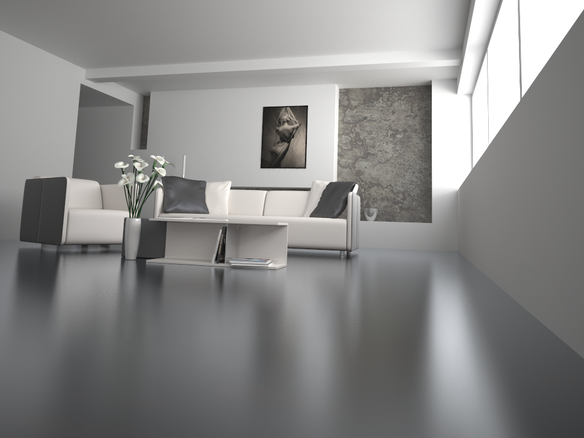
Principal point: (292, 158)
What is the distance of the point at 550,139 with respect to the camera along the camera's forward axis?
161cm

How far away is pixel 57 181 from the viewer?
181 inches

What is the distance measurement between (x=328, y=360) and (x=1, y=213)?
20.0ft

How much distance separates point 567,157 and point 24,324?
5.27ft

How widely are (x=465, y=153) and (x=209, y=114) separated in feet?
13.4

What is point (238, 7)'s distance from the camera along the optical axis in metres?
5.16

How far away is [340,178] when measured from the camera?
7922mm

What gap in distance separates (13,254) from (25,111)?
10.3 feet

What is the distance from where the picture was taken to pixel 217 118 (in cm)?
832

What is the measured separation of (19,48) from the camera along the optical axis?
6332mm

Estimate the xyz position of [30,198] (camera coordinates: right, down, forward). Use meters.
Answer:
(-2.55, 0.39, 4.89)

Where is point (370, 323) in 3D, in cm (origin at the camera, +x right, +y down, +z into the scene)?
(26, 53, 162)

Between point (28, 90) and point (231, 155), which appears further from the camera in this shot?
point (231, 155)

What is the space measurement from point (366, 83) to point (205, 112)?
2.72 m

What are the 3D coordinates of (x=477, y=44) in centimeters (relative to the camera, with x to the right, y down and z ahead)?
(196, -121, 532)

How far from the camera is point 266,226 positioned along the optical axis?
373 centimetres

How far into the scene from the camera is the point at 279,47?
248 inches

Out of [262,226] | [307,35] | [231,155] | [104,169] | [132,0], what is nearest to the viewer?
[262,226]

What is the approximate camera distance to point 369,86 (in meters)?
7.93

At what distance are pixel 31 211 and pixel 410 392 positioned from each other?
4.76 m

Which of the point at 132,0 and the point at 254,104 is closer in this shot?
the point at 132,0

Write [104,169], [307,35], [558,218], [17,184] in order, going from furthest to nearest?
[104,169] → [17,184] → [307,35] → [558,218]

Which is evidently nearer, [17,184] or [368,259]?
[368,259]
